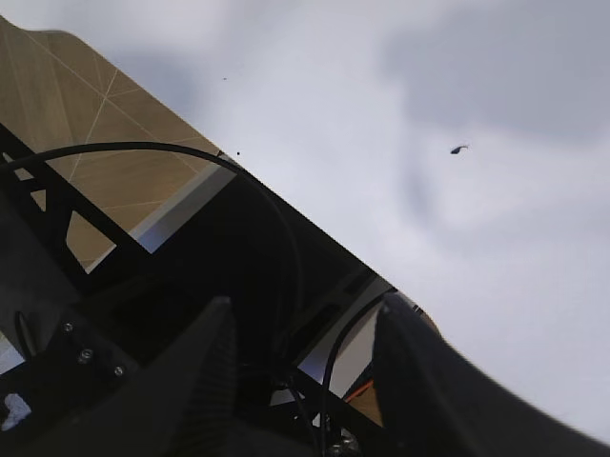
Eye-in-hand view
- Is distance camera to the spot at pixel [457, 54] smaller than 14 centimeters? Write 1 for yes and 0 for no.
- 0
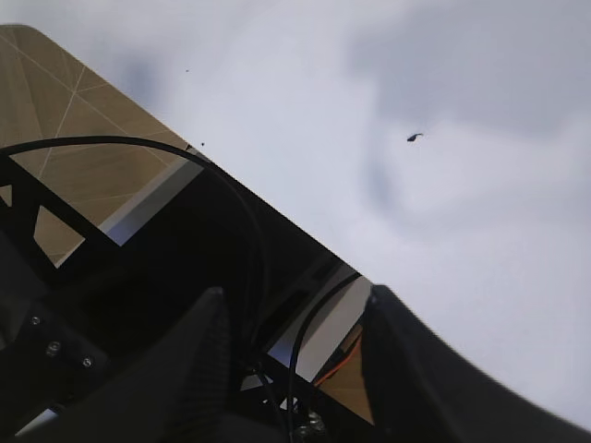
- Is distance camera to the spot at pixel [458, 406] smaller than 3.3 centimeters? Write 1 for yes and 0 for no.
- 0
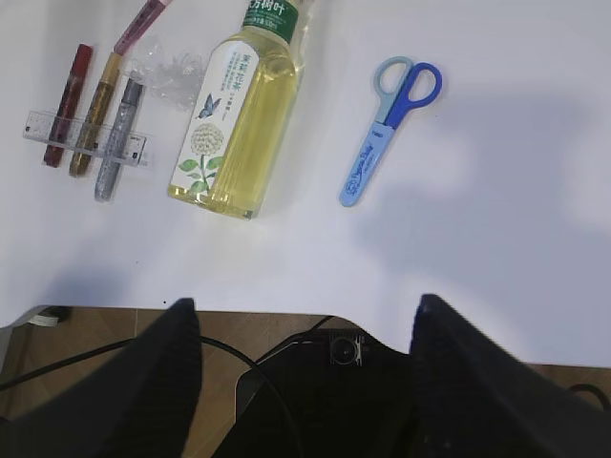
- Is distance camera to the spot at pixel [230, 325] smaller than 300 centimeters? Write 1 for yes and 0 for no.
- 1
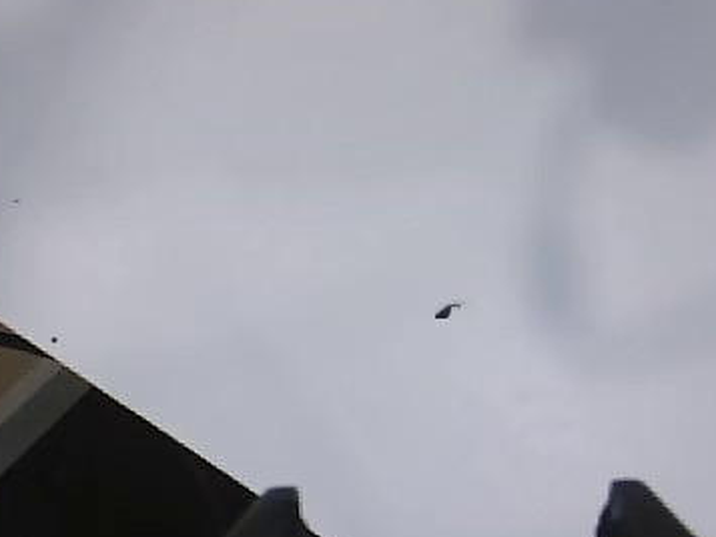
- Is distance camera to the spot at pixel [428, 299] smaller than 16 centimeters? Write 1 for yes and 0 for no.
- 0
